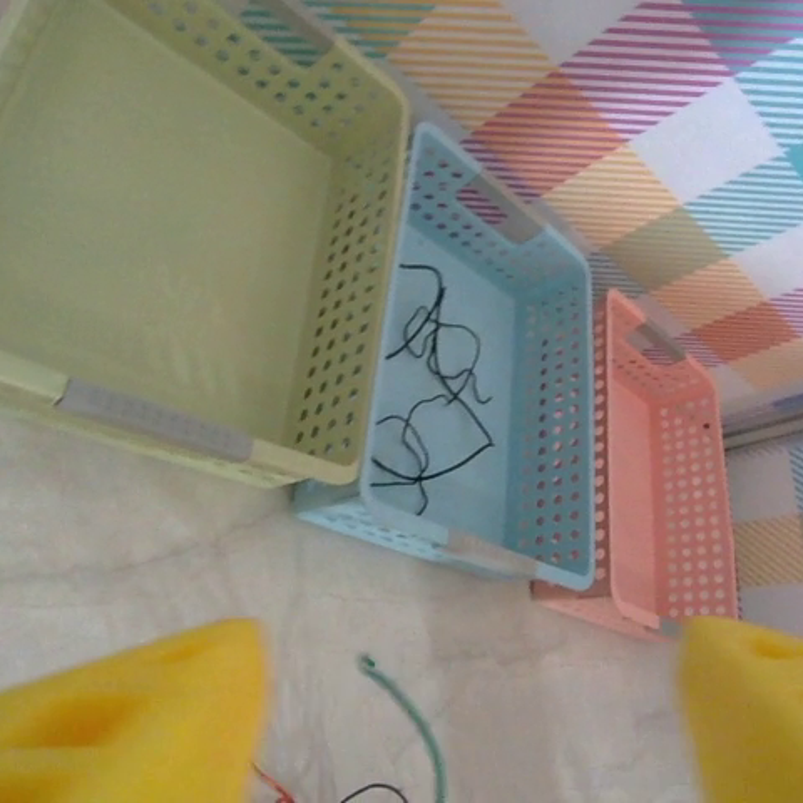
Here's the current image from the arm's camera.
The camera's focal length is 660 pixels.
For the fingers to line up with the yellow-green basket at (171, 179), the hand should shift 17.9 cm to the left.
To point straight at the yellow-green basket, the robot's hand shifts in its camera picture up.
